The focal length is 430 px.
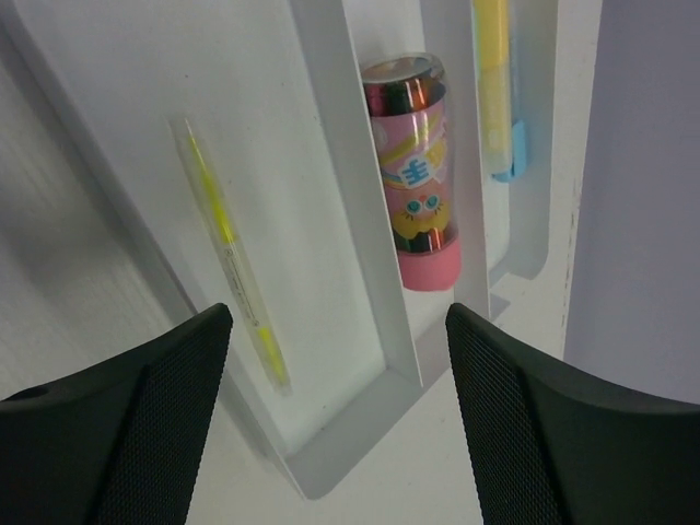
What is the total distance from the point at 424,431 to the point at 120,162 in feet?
1.068

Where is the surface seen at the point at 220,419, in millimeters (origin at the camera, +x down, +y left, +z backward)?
(79, 71, -219)

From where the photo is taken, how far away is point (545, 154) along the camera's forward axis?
30.7 centimetres

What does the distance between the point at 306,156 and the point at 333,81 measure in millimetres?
37

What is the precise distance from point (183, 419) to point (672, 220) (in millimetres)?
504

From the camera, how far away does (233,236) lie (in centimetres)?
19.1

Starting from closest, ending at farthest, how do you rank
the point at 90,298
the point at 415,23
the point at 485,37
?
the point at 90,298 → the point at 415,23 → the point at 485,37

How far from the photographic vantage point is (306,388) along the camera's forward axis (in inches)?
9.96

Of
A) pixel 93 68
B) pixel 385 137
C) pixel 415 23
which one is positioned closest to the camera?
pixel 93 68

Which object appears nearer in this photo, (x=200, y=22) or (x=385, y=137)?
(x=200, y=22)

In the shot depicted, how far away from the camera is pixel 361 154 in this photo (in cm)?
19.9

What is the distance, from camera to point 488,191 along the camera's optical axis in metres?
0.325

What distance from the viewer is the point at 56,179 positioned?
0.142m

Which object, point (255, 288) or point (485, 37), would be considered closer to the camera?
point (255, 288)

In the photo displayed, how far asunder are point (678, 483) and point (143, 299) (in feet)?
0.580

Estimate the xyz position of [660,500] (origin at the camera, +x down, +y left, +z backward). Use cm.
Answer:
(3.0, -3.9, -5.4)

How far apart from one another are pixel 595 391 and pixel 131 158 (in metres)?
0.160

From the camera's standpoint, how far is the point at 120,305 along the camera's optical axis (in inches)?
6.65

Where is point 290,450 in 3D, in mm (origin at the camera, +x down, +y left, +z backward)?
(113, 41, -260)

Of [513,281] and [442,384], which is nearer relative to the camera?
[442,384]

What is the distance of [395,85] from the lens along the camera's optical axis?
18.0cm

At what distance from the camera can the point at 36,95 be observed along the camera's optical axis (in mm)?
132

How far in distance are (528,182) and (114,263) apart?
11.33 inches
